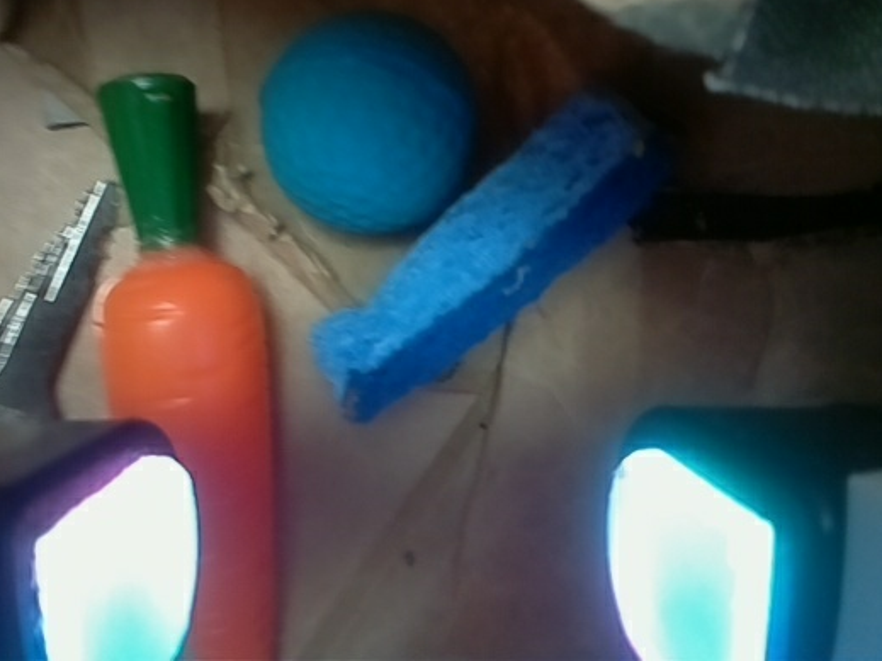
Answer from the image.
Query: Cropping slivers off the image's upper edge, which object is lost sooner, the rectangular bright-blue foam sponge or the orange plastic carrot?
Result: the rectangular bright-blue foam sponge
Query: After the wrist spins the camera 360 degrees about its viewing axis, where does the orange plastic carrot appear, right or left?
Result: left
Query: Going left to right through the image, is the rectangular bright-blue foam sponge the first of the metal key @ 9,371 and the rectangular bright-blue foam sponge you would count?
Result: no
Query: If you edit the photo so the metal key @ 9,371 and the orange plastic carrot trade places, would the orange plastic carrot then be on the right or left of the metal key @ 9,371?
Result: left
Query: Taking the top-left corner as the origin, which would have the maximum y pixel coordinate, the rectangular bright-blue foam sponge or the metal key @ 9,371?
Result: the metal key
